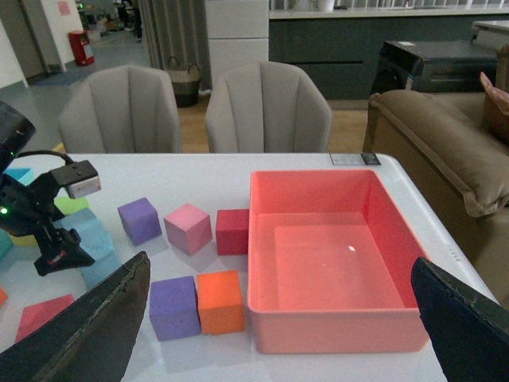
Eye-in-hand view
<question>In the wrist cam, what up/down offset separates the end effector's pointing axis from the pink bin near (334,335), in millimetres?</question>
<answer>273mm down</answer>
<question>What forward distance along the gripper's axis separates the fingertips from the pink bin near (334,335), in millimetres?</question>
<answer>173mm</answer>
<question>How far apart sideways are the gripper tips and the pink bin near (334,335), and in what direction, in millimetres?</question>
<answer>89mm to the right</answer>
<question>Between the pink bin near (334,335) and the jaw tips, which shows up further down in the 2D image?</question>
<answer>the pink bin near (334,335)</answer>
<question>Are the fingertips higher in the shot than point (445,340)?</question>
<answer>yes</answer>
